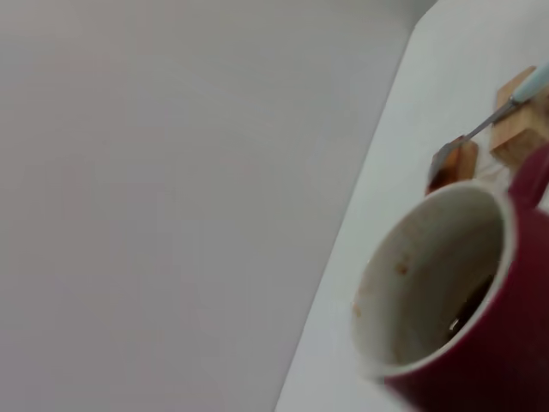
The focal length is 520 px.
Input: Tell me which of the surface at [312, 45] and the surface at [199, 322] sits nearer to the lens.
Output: the surface at [199, 322]
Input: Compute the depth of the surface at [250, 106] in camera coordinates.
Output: 0.560 m
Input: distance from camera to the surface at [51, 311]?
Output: 0.424 m
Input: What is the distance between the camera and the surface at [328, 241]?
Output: 0.553 m
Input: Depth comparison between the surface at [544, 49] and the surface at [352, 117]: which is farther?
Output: the surface at [352, 117]
